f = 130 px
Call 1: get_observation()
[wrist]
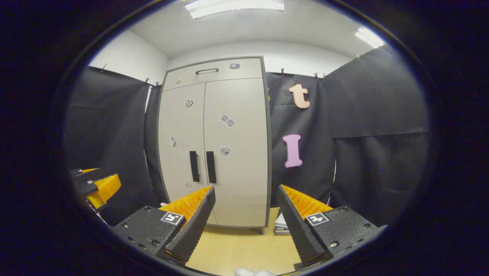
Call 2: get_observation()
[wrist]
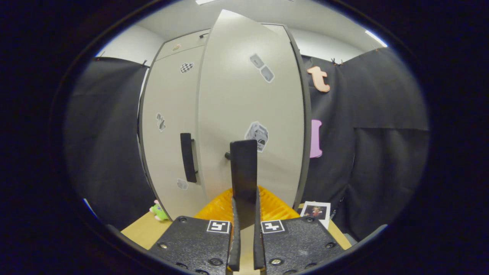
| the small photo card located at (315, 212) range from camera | 49 cm |
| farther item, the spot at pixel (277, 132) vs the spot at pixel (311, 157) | the spot at pixel (311, 157) |
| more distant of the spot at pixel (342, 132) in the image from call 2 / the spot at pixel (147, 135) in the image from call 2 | the spot at pixel (342, 132) in the image from call 2 |
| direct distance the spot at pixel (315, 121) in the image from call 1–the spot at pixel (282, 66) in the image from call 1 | 72 cm |
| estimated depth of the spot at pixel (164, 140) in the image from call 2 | 31 cm |
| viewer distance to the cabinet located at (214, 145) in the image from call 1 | 48 cm |
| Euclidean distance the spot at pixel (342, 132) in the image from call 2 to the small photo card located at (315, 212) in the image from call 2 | 71 cm |
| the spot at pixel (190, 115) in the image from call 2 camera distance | 29 cm |
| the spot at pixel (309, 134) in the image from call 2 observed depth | 27 cm |
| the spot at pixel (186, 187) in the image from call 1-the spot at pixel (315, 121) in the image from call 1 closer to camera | the spot at pixel (186, 187) in the image from call 1 |
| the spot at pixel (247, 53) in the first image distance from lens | 111 cm |
